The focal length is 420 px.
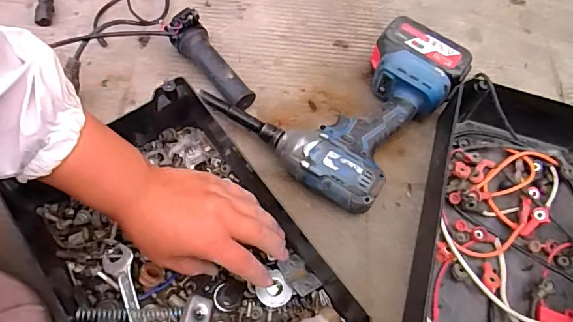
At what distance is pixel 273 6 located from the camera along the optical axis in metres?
0.624

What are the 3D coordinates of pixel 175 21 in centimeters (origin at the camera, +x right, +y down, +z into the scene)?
(-13.9, -17.5, 52.9)

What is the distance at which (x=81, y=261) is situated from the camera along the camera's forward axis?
0.430 m

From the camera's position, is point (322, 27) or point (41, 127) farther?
point (322, 27)

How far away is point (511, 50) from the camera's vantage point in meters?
0.625

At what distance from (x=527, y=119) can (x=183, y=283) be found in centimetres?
45.6

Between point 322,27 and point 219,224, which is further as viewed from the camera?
point 322,27

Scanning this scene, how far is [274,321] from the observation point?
0.436 m

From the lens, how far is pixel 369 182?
457 millimetres

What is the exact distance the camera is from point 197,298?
1.401ft

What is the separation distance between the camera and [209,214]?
361mm

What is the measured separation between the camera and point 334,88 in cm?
57.1

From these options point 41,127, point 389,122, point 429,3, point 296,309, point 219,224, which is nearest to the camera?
point 41,127

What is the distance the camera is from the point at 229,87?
523 millimetres

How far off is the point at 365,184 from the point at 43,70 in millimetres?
314

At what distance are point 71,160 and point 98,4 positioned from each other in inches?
15.46

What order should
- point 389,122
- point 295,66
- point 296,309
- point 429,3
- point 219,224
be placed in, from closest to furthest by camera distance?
point 219,224
point 296,309
point 389,122
point 295,66
point 429,3

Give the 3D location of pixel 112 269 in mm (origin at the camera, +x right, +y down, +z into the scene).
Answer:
(-175, 109, 426)

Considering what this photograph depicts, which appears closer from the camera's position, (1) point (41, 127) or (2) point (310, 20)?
(1) point (41, 127)

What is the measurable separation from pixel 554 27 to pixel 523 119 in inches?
8.72

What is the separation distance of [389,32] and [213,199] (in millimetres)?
317

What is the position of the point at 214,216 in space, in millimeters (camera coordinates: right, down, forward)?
(-62, 47, 363)

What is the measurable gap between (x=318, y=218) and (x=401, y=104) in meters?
0.170
